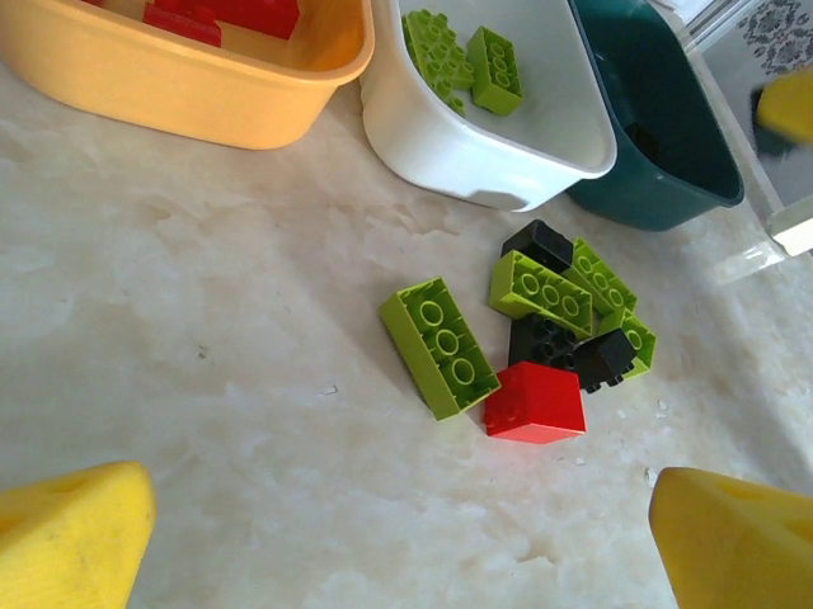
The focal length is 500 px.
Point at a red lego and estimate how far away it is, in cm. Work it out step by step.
Position in the image: (537, 409)
Edges: (531, 441), (542, 366)
Size in the image = √((542 - 531)² + (441 - 366)²) = 76 px
Physical size ≈ 3.9 cm
Distance = focal length × physical size / size in the image = 500 × 3.9 / 76 = 25.7 cm
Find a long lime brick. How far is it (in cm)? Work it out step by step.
Position in the image: (452, 373)
Edges: (406, 365), (469, 329)
Size in the image = √((469 - 406)² + (365 - 329)²) = 73 px
Physical size ≈ 3.7 cm
Distance = focal length × physical size / size in the image = 500 × 3.7 / 73 = 25.3 cm
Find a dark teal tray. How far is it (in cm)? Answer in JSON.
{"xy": [684, 152], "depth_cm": 44.6}
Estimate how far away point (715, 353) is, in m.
0.40
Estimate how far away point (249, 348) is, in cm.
21.4
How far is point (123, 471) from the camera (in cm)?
8.6
